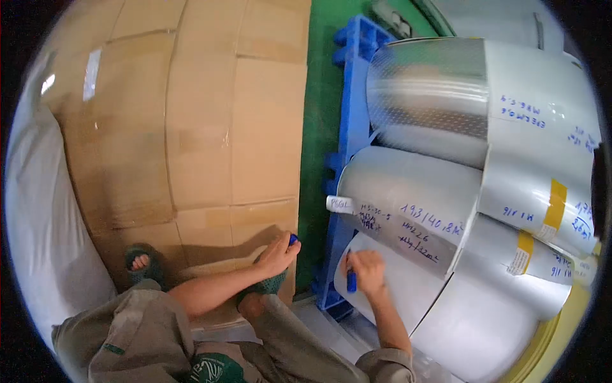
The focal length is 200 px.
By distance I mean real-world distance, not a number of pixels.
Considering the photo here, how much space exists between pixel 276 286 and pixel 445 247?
409 millimetres

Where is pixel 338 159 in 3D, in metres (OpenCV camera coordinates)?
(0.089, -0.097, 0.558)

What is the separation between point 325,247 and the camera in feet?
2.145

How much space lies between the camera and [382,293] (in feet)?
1.207

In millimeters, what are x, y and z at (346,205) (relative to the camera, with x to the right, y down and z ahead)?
(99, 32, 494)

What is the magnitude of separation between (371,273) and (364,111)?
43.2 cm

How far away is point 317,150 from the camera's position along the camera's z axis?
61.5 cm

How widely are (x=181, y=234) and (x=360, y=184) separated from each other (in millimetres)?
438

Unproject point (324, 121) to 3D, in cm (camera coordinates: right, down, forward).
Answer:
(5.2, -21.8, 57.4)

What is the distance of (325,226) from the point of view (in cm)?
64.1

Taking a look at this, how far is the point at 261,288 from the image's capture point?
446 mm

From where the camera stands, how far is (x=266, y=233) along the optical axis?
47.3 cm

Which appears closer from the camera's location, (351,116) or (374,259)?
(374,259)

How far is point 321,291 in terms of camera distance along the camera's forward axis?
2.304ft

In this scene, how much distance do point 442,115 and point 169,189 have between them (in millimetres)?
596

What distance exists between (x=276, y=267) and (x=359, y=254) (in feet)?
0.578

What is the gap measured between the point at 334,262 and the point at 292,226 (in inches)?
9.30

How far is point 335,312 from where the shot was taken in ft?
2.572

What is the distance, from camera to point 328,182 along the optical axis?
0.602 m
